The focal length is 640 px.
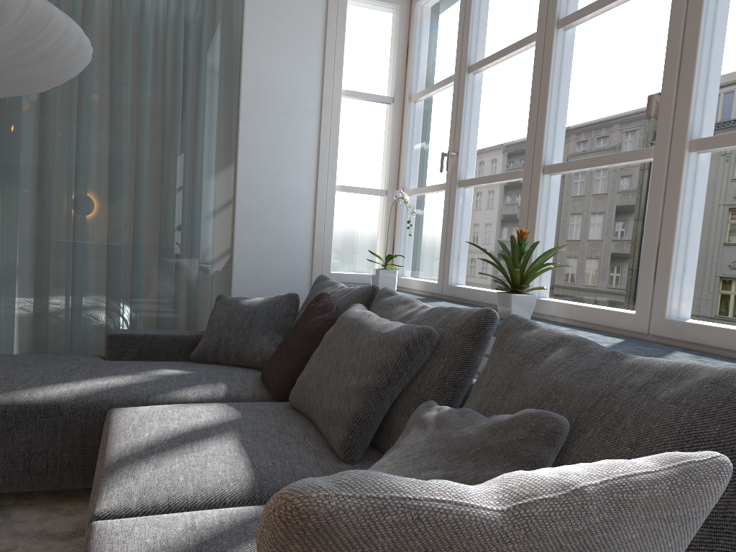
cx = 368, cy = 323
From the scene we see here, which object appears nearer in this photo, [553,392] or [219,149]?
[553,392]

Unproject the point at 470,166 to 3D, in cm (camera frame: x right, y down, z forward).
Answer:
(562, -864, 3488)

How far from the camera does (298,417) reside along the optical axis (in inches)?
84.6

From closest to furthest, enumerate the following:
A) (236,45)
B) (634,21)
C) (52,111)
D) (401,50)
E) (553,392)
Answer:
(553,392) < (52,111) < (236,45) < (401,50) < (634,21)

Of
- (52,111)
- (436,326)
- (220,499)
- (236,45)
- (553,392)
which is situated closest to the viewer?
(553,392)

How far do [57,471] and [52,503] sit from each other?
18cm

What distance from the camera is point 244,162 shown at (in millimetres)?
3450

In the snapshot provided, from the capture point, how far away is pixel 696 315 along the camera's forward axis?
189 ft

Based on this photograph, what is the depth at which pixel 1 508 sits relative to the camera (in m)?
2.28

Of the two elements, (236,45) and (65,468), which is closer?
(65,468)

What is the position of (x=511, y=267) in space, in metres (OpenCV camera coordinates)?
(0.49, -0.20, 2.18)

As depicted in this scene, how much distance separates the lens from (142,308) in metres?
3.37

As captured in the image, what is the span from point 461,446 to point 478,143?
27185 mm

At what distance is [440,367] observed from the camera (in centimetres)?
176

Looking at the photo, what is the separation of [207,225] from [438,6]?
1336 inches

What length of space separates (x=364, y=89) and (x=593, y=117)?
1085 cm

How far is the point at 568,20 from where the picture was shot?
2.31m

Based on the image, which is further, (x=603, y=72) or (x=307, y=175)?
(x=603, y=72)

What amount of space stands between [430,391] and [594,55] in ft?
85.6

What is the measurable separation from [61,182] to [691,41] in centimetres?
280

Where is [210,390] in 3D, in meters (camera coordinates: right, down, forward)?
(-0.62, 0.26, 2.50)

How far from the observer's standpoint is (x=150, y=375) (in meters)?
2.64

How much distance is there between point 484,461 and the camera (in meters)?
1.17
